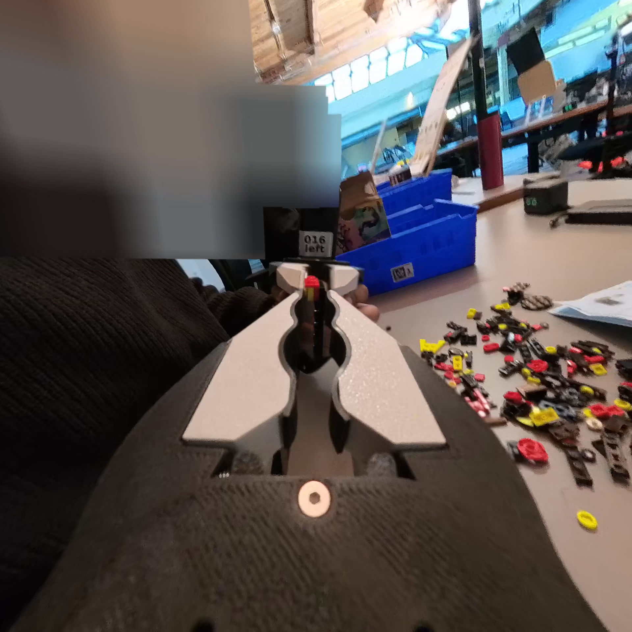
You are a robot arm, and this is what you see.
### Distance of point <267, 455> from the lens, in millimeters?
Its depth is about 73mm.

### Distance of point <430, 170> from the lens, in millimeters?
Its depth is about 1111mm.

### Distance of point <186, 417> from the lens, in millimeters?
Its depth is about 69mm.

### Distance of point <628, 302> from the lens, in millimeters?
Its depth is about 261mm.

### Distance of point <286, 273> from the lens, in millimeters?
Its depth is about 202mm.

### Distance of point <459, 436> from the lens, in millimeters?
Its depth is about 65mm.

